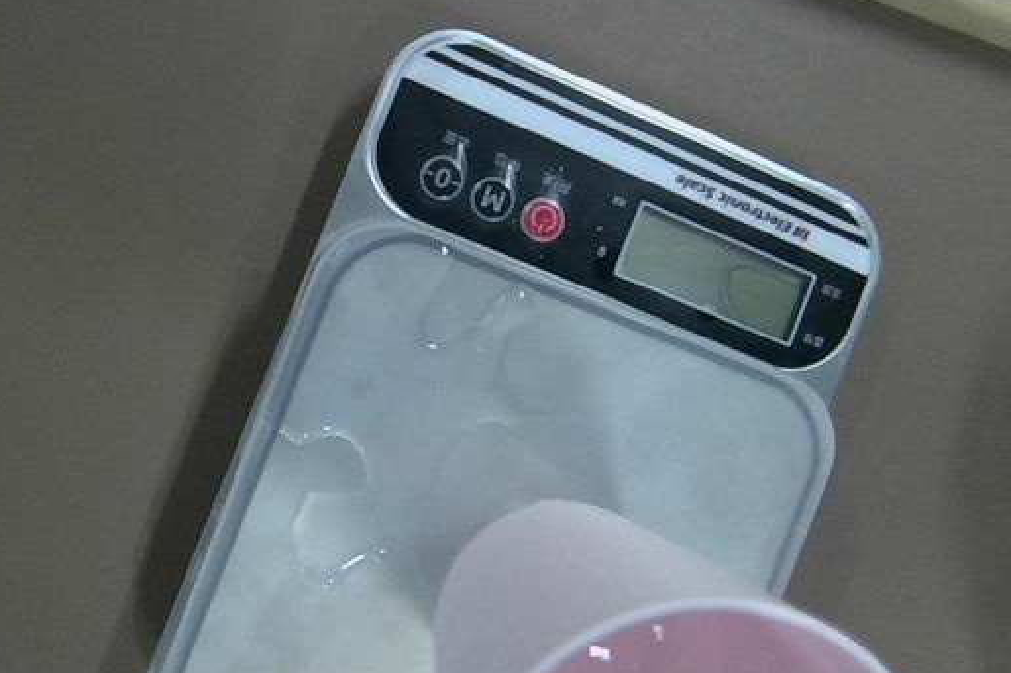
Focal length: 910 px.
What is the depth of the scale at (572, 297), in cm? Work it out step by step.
True size ≈ 14.3 cm
Opposite edges: (270, 374), (785, 577)
Apparent size = √((785 - 270)² + (577 - 374)²) = 554 px
Depth = focal length × true size / apparent size = 910 × 14.3 / 554 = 23.5 cm
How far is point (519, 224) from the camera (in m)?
0.240
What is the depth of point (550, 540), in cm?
20.2
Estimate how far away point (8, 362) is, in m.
0.248
